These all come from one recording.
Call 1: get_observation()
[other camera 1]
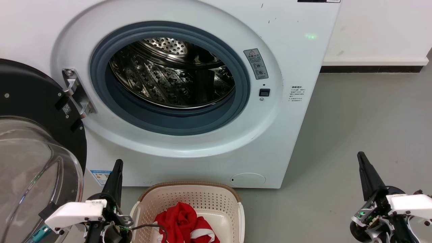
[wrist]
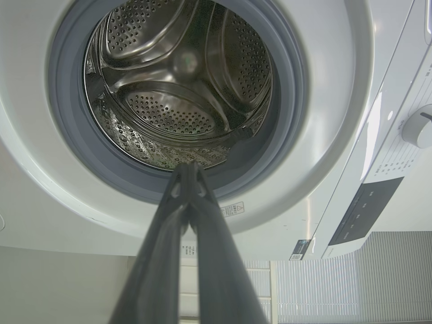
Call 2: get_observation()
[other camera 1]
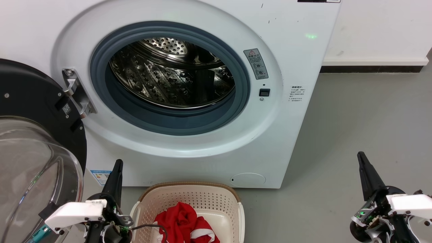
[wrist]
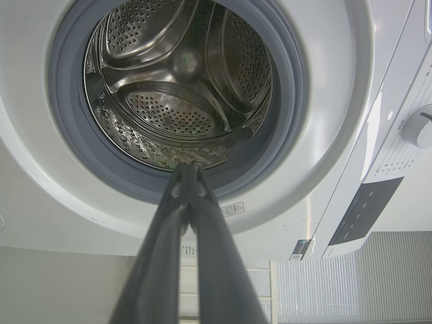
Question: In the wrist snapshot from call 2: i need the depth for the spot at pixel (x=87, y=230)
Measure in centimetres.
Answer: 39.3 cm

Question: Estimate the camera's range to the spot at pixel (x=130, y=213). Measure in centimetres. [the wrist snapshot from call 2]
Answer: 40.0 cm

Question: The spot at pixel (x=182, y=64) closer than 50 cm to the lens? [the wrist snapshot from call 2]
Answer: Nope

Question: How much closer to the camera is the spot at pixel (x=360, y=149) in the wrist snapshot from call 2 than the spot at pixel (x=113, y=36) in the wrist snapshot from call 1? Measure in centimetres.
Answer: 23.0 cm

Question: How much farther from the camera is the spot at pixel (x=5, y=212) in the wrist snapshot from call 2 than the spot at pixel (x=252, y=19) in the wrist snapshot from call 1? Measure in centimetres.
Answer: 12.3 cm

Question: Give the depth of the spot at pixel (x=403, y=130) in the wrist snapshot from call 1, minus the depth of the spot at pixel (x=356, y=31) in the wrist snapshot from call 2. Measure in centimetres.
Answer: 6.8 cm

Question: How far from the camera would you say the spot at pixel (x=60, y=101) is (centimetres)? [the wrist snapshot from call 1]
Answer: 28.0 cm

